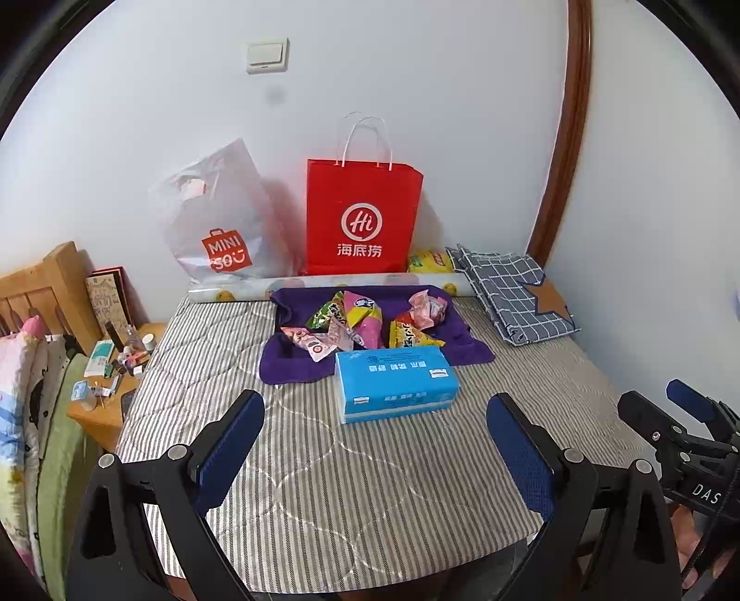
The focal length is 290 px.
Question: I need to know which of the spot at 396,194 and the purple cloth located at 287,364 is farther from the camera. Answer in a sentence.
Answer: Of the two, the spot at 396,194 and the purple cloth located at 287,364, the farther is the spot at 396,194.

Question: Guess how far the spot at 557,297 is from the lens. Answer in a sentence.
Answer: By my estimate, the spot at 557,297 is 64.5 centimeters from the camera.

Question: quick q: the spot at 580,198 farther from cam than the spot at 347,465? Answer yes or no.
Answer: yes

